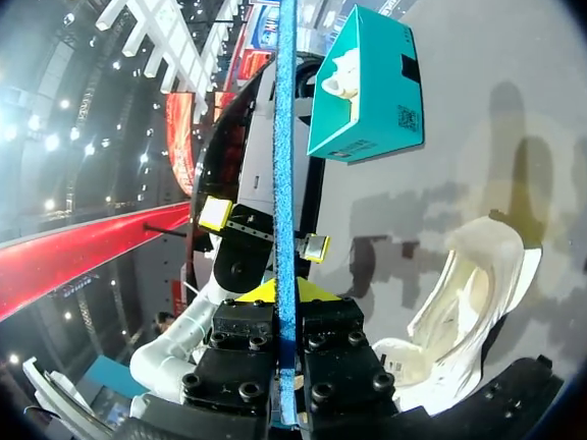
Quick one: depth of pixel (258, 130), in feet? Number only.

8.0

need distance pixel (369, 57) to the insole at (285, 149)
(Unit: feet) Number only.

1.2

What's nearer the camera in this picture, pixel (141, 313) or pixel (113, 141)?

pixel (113, 141)

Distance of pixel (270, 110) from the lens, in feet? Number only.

7.9

